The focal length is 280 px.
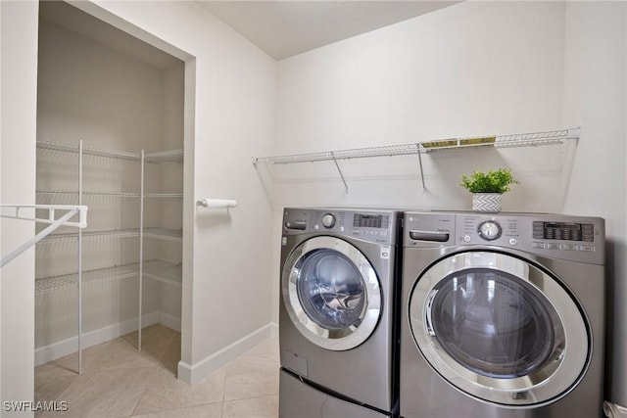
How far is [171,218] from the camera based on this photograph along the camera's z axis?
2.57m

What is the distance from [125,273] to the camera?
220cm

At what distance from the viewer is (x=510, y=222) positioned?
97 cm

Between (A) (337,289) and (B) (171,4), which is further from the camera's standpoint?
(B) (171,4)

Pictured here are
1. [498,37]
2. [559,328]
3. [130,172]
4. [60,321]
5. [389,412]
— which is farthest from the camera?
[130,172]

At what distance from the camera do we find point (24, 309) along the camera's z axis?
1175mm

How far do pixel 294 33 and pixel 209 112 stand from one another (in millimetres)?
878

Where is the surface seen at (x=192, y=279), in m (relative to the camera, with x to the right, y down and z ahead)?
(-0.77, 0.45, 1.77)

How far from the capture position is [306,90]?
2.30 metres

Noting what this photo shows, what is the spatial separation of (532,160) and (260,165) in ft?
5.99

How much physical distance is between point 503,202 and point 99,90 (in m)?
3.00

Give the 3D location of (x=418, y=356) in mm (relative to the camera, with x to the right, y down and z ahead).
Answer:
(421, 592, 1110)

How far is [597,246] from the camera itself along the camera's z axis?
873mm

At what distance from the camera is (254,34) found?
6.80ft

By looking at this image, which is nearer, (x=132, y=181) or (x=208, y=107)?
(x=208, y=107)

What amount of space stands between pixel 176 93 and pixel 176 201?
1.01 meters

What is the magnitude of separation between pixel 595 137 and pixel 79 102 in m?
3.09

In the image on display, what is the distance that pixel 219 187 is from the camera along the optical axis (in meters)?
1.93

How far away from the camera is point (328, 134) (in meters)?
2.18

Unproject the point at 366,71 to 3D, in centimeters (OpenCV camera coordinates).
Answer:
(39, -100, 203)

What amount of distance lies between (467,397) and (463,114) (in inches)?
58.7

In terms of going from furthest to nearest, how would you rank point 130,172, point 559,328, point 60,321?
1. point 130,172
2. point 60,321
3. point 559,328

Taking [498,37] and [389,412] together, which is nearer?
[389,412]
